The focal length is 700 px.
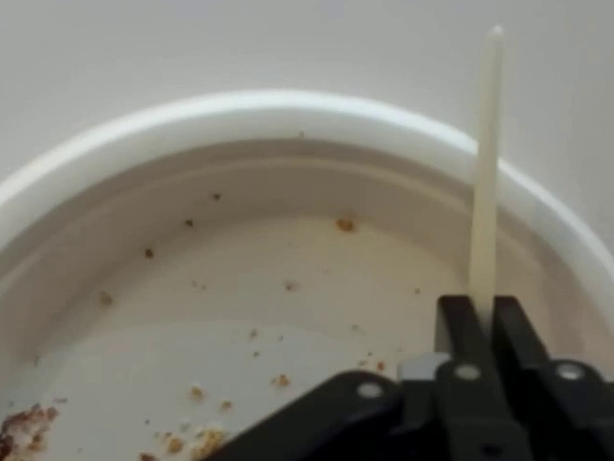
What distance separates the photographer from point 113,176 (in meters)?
0.176

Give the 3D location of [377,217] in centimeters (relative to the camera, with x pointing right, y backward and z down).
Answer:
(2.0, -19.2, -0.3)

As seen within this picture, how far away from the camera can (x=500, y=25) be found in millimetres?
202

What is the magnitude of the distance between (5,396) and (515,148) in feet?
0.513

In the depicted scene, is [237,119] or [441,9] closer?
[237,119]

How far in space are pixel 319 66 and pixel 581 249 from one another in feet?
0.288

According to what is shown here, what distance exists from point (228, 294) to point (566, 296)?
0.310 ft

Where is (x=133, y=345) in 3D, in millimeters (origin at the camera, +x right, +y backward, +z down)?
(-47, -189, 31)

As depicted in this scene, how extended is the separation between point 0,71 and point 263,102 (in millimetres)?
71

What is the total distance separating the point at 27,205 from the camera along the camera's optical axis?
0.566ft

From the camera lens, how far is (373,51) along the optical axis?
199mm

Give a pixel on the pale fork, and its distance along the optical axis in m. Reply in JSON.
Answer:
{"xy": [486, 183], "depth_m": 0.175}

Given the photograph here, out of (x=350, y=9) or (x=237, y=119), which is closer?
(x=237, y=119)

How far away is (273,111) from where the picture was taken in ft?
0.580

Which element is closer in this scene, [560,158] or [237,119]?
[237,119]

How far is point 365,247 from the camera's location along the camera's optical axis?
0.194 meters

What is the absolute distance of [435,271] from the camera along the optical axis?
0.196 metres

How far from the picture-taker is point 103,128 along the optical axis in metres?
0.175
